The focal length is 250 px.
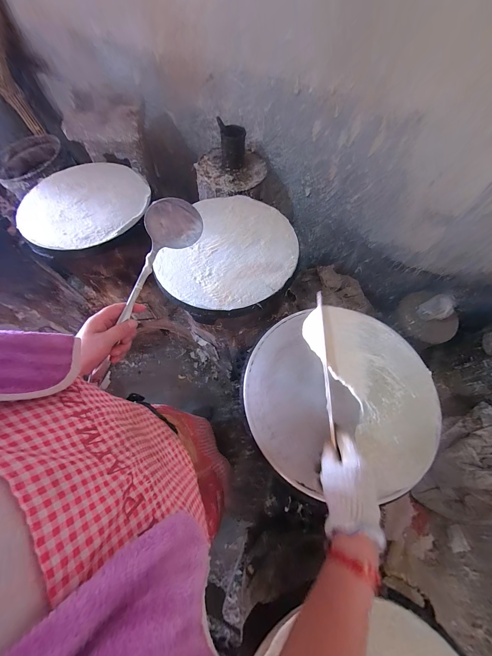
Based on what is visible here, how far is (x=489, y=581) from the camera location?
109.0 centimetres

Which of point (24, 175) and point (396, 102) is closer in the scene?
point (396, 102)

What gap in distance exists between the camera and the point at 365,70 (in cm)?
72.8

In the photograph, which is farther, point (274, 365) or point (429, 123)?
point (429, 123)

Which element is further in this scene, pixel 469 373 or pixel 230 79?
pixel 469 373

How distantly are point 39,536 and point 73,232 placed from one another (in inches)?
30.91

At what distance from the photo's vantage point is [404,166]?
34.34 inches

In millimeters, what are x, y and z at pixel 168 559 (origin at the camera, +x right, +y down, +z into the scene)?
(-60, 179, 190)

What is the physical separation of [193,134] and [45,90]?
117.0 cm

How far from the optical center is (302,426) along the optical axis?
47.1cm

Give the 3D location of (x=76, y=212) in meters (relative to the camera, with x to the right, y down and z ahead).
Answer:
(-0.509, -0.345, 0.735)

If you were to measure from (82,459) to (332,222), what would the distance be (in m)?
1.252

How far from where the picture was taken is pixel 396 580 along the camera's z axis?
0.474 m

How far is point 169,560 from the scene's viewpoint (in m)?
0.190

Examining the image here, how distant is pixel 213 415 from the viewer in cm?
132.1

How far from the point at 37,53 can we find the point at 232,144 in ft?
4.263

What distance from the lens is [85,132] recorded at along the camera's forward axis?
862 millimetres

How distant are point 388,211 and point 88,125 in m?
1.167

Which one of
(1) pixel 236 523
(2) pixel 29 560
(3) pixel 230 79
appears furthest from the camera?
(1) pixel 236 523

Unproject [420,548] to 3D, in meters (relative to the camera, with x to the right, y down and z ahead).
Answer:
(0.802, 1.017, 1.130)

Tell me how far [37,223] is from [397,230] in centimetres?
133.4

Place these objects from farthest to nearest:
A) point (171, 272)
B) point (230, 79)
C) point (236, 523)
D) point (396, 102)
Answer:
point (236, 523)
point (230, 79)
point (396, 102)
point (171, 272)

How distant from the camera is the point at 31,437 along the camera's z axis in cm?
19.4
